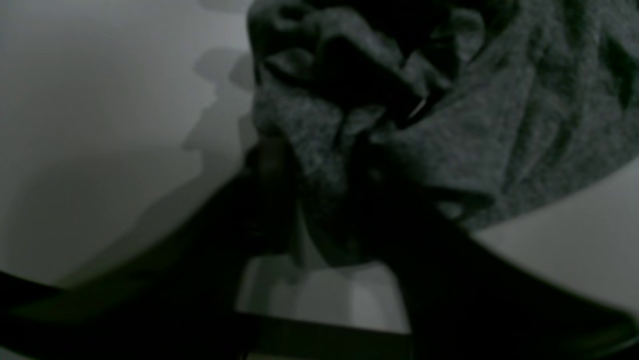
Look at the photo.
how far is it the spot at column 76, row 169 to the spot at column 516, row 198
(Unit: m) My estimate is 0.180 metres.
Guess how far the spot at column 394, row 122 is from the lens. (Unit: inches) 4.2 inches.
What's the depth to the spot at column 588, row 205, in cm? Somewhere near 12.4 centimetres.
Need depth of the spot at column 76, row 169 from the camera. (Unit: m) It's roughly 0.109 metres from the lens.
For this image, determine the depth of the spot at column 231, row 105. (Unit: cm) Maybe 11.4 centimetres.
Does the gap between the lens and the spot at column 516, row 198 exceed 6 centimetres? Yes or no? yes
